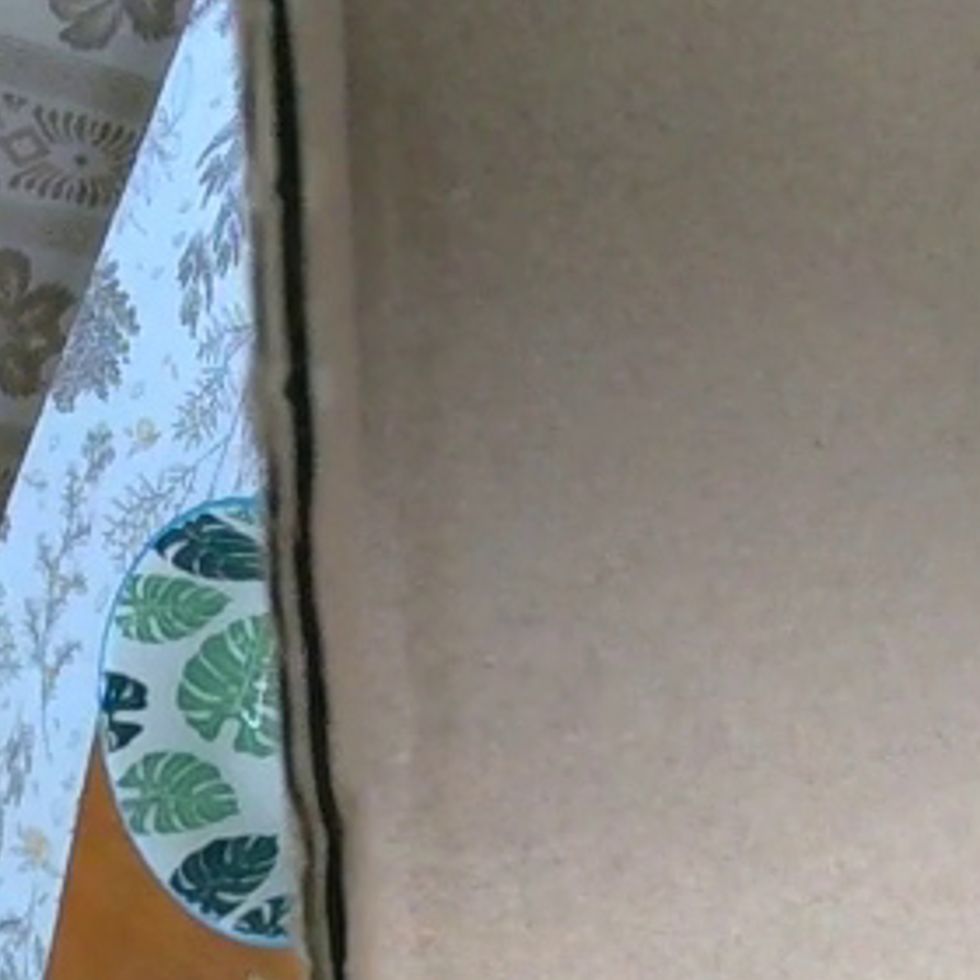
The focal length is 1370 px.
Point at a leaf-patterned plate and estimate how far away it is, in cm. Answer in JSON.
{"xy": [190, 663], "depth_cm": 42.0}
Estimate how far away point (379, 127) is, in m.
0.090
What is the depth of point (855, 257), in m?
0.105
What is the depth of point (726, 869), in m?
0.120
